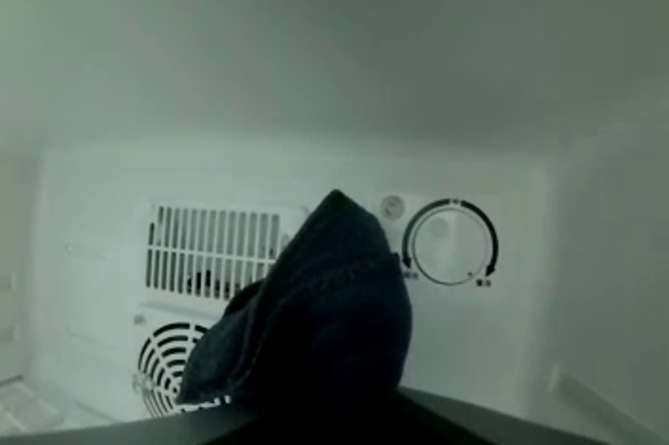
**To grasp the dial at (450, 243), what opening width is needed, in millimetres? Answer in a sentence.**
The physical width of the dial at (450, 243) comes out to 44 mm.

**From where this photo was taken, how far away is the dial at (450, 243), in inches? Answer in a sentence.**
The z-distance from the camera to the dial at (450, 243) is 5.0 in.

